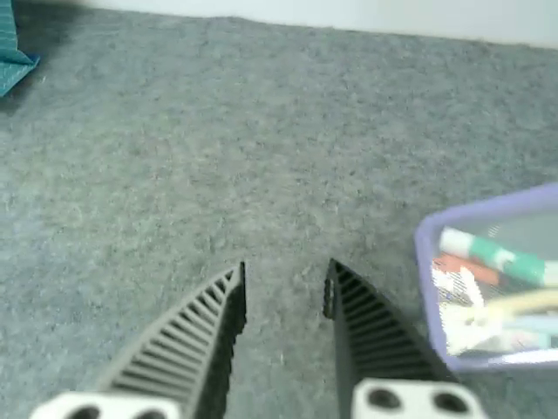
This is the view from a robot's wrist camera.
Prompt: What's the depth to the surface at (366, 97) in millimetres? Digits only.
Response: 395

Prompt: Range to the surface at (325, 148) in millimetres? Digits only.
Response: 363

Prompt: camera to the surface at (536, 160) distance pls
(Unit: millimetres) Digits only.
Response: 364

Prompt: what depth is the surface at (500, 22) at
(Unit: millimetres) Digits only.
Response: 421

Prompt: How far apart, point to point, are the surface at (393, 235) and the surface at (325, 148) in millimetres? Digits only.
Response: 101

